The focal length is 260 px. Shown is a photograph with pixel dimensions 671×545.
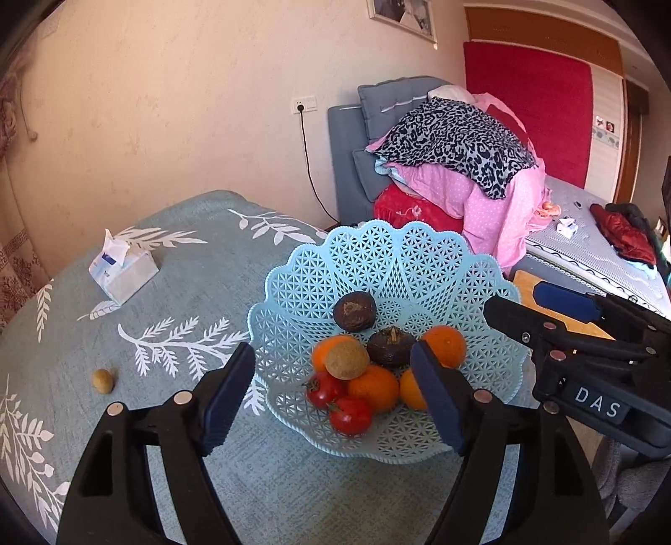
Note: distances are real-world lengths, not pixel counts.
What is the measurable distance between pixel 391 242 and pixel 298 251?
3.70 inches

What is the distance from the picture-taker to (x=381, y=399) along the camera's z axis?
0.16 meters

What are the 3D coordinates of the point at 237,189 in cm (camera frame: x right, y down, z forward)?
(-47.4, -43.7, 117.5)

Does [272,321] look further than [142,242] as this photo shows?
No

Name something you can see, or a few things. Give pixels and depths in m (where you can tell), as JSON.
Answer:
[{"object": "light blue lattice basket", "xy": [420, 268], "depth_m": 0.249}, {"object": "tissue box", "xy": [124, 272], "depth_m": 0.279}, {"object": "small kiwi", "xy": [103, 380]}, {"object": "brown kiwi", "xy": [347, 359], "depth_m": 0.160}]

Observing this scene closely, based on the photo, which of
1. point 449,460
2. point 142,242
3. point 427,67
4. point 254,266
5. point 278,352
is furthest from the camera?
point 427,67

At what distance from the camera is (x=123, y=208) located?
31.51 inches

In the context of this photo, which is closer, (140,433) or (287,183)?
(140,433)

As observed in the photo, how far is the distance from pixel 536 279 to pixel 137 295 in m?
1.28

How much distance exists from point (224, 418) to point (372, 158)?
1483 millimetres

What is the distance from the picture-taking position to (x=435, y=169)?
3.646 feet

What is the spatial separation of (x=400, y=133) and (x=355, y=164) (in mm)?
334

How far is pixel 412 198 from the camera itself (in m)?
1.29

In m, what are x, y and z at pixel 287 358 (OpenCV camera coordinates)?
(-0.036, 0.064, 0.195)

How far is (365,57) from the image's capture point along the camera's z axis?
1.28 metres

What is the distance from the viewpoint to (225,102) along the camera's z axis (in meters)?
0.92

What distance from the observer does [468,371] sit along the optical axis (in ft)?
0.57

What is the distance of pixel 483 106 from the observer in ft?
4.96
